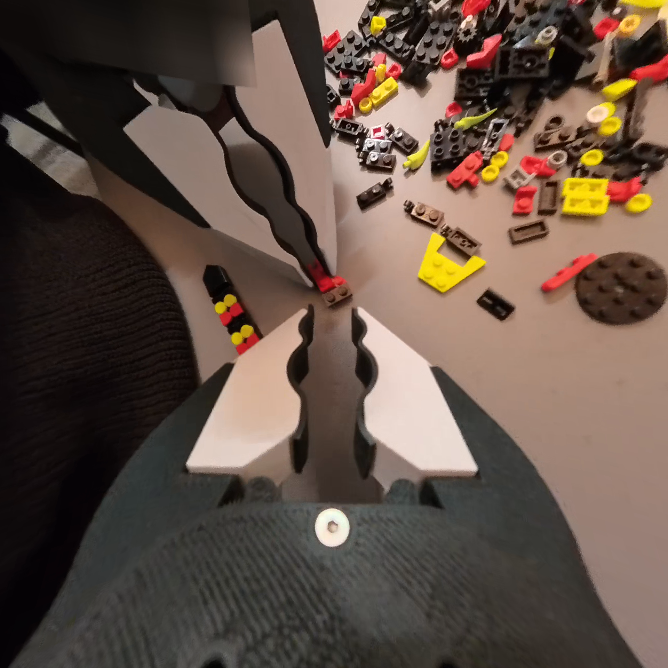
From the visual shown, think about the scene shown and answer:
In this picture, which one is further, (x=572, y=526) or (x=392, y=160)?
(x=392, y=160)

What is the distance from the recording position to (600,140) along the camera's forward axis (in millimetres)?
135

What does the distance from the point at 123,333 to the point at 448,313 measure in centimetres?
19.6

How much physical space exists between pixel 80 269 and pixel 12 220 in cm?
6.4

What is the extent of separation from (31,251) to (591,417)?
0.33 metres

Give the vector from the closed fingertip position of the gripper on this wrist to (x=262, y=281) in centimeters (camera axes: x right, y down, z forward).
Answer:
(-4.7, -2.0, 3.2)

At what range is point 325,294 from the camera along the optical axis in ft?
0.54

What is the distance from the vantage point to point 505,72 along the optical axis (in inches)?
5.54

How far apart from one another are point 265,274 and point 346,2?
0.19 m

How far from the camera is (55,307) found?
0.17 meters

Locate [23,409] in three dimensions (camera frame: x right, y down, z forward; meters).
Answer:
(-0.156, 0.038, 0.140)

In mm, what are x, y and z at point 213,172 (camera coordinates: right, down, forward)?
(-48, -64, 112)

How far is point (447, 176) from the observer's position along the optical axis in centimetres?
15.2

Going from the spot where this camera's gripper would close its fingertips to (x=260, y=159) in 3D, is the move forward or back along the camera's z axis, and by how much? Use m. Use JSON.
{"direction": "forward", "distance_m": 0.041}

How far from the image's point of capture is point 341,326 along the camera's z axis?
0.17 metres

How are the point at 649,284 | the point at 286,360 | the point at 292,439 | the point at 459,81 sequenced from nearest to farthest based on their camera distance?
1. the point at 292,439
2. the point at 286,360
3. the point at 649,284
4. the point at 459,81

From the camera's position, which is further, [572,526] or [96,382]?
[96,382]

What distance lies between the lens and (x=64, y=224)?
20.4cm

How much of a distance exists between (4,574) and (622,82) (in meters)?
0.35

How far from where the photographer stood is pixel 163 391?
0.580 ft

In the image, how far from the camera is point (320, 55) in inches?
4.04

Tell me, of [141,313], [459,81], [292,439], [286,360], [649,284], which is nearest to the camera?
[292,439]

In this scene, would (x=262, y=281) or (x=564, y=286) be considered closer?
(x=564, y=286)

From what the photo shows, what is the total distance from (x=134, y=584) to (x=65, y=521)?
6.05 inches

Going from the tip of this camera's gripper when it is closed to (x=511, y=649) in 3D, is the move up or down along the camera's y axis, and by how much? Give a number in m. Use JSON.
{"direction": "down", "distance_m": 0.057}

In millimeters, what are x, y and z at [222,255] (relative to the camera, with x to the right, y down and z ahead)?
(-78, -54, 196)

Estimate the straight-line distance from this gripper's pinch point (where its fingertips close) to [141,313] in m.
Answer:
0.13
